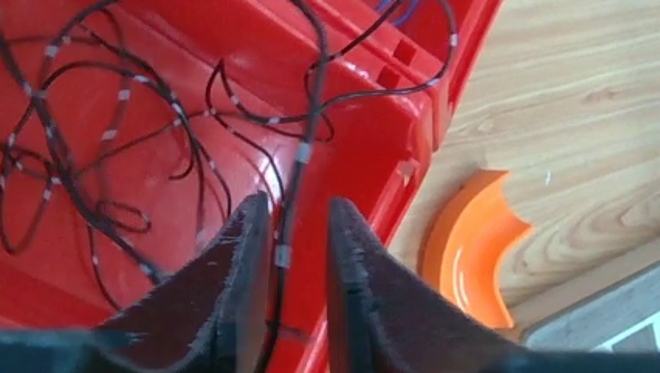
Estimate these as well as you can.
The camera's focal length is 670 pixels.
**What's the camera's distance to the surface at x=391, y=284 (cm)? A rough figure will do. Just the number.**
10

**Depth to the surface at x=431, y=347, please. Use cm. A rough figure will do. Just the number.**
7

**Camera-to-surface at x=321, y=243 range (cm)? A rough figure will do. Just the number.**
26

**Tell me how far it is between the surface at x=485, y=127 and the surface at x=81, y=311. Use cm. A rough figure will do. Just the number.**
20

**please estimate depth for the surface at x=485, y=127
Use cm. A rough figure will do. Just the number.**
32

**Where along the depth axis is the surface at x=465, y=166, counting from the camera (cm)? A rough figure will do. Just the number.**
32

